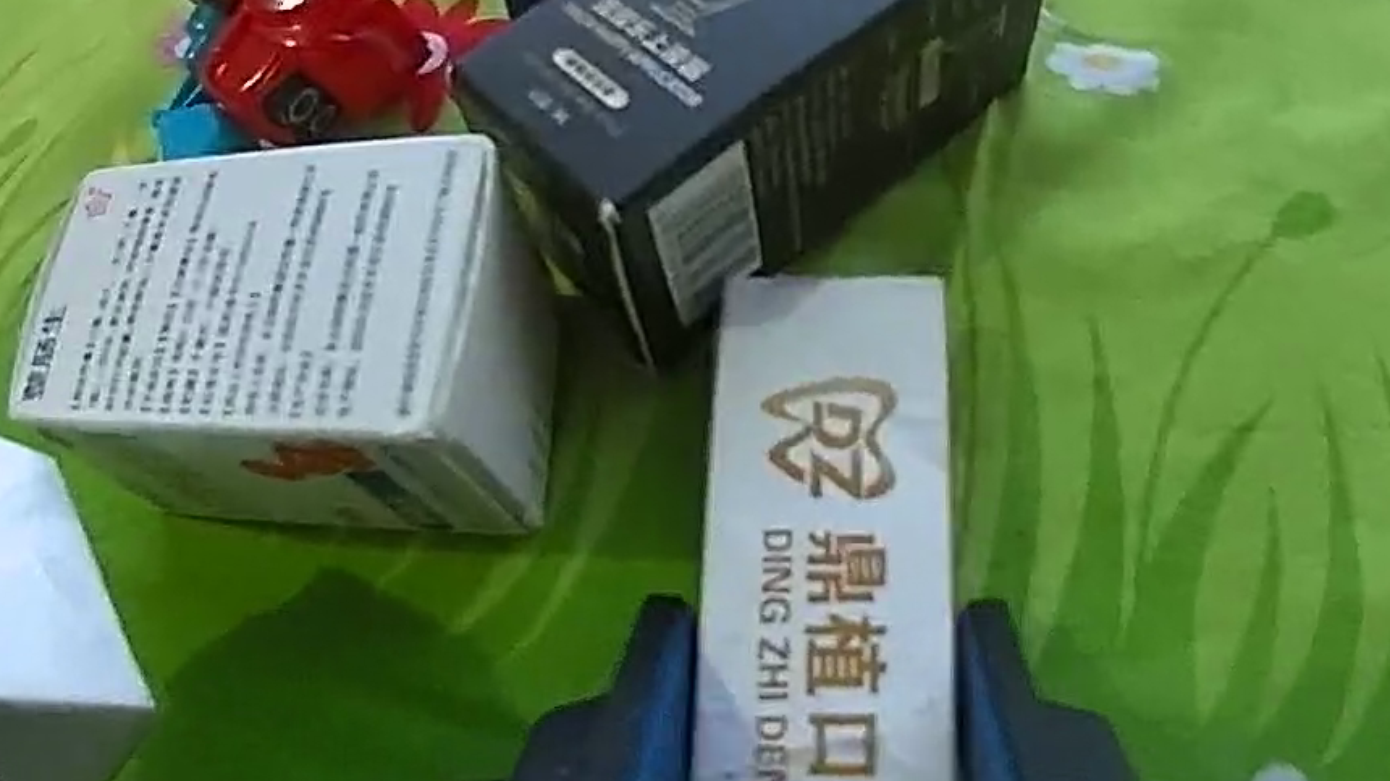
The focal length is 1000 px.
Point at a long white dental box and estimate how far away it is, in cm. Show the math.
Position in the image: (828, 569)
Endpoints: (701, 589), (952, 592)
Size in pixels = sqrt((952 - 701)^2 + (592 - 589)^2) = 251 px
Real size: about 2.9 cm
Depth = focal length * real size / size in pixels = 1000 * 2.9 / 251 = 11.6 cm
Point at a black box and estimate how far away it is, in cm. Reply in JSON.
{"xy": [765, 71], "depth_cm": 11.8}
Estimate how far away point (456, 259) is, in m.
0.105
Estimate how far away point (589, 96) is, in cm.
11.6
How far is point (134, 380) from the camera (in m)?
0.098
